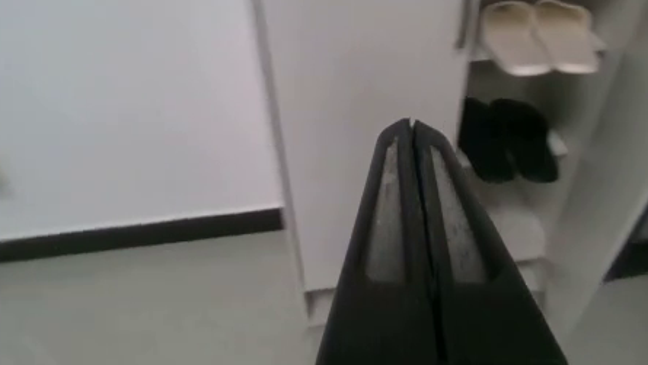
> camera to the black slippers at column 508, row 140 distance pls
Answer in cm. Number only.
75.6
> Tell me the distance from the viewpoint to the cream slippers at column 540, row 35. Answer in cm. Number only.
60.4
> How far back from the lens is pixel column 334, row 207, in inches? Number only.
26.6
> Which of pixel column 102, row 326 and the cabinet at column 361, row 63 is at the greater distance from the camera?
pixel column 102, row 326
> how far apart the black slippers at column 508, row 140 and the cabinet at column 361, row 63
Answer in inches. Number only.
14.2
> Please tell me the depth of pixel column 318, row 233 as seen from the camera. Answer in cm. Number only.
71.2
